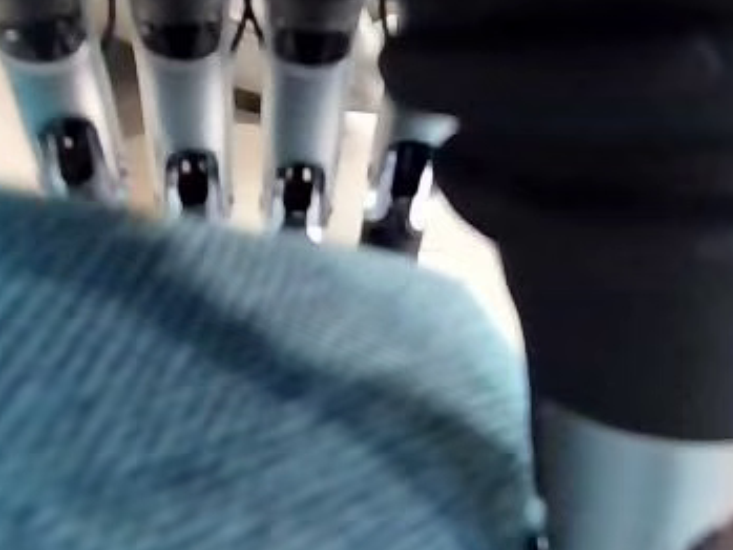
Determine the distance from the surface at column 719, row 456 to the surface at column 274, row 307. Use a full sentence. The 3D distance between the surface at column 719, row 456 and the surface at column 274, row 307 comes to 6 centimeters.
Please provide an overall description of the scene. This is a blurry close-up view in which a ribbed, teal-blue item fills the lower left. Silver and black mechanical fingers extend down from the upper edge, with a pale surface visible between them. A large, dark form occupies the right side, with a smooth, light grey part beneath it.
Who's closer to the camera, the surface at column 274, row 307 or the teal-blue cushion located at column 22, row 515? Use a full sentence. Comparing the surface at column 274, row 307 and the teal-blue cushion located at column 22, row 515, the smaller distance from the camera belongs to the teal-blue cushion located at column 22, row 515.
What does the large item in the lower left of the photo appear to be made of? It appears to be made of a soft, ribbed fabric.
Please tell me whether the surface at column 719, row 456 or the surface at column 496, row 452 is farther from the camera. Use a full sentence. Of the surface at column 719, row 456 and the surface at column 496, row 452, the more remote from the camera is the surface at column 496, row 452.
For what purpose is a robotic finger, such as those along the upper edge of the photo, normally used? Gripping and handling objects.
